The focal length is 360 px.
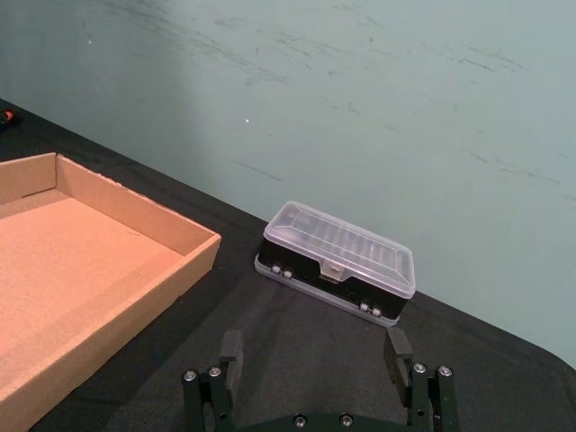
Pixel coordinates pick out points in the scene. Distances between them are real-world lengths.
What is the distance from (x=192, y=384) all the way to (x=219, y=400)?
0.041ft

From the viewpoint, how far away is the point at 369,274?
1.101 ft

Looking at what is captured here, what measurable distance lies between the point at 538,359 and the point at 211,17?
28.66 inches

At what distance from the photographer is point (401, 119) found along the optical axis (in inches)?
23.87

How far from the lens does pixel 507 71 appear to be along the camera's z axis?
20.95 inches

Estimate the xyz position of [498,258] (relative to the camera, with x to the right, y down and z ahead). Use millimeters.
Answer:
(377, 75, 629)

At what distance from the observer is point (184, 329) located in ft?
0.90

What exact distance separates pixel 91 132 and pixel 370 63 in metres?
0.67

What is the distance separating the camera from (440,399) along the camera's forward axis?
123mm

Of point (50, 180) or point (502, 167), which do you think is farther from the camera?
point (502, 167)

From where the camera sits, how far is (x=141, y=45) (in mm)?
724

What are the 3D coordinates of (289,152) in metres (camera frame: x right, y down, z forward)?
(0.004, -0.126, 0.698)

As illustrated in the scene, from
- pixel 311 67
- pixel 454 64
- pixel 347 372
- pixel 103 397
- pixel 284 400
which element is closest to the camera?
pixel 103 397

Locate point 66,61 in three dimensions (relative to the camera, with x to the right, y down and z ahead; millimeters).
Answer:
(-504, -353, 799)

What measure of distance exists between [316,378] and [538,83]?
540mm

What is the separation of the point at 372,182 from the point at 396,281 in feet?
1.16

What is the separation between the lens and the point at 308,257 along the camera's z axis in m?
0.34

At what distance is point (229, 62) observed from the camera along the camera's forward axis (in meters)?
0.68

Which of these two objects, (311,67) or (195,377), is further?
(311,67)

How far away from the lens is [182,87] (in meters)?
0.73

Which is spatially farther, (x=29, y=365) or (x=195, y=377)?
(x=29, y=365)

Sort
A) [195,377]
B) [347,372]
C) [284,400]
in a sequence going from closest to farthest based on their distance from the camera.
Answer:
[195,377] < [284,400] < [347,372]

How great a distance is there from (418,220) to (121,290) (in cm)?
53.1
